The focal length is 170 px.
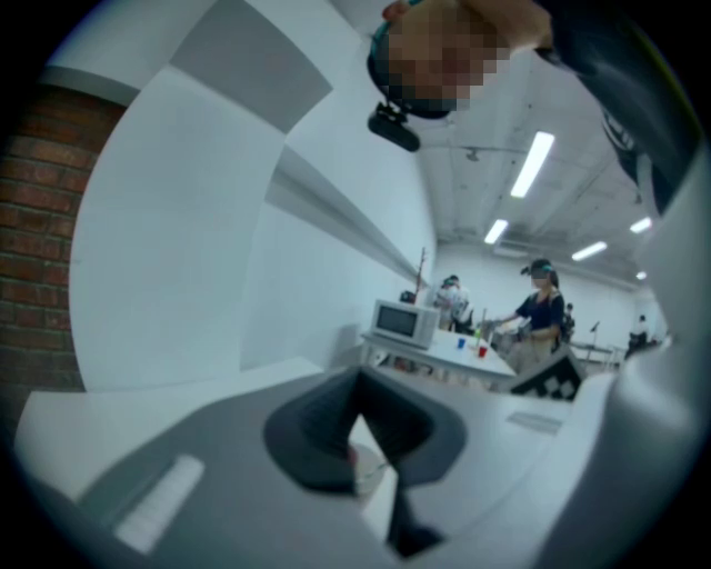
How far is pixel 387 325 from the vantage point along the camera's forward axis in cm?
107.6

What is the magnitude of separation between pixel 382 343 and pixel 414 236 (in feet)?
4.961

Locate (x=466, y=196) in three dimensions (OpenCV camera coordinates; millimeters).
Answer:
(2167, -1770, 2755)

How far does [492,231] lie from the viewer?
3130 mm

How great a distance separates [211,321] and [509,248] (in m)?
5.980

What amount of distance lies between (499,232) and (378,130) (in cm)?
449.6

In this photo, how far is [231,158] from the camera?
0.279 meters

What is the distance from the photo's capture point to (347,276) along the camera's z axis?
1104 millimetres

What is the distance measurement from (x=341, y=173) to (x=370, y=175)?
293 millimetres

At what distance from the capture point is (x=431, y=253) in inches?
154.02

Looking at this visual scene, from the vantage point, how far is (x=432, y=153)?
73.65 inches

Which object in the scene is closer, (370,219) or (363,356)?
(370,219)

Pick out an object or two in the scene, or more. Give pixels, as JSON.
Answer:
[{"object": "cup", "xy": [363, 472]}]

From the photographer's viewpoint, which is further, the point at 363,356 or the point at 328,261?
the point at 363,356

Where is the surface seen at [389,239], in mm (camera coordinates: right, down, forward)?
(253, -354, 1261)

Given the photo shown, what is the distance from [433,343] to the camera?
1123 mm

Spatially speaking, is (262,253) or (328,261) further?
(328,261)

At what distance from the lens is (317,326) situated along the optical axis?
0.921 m
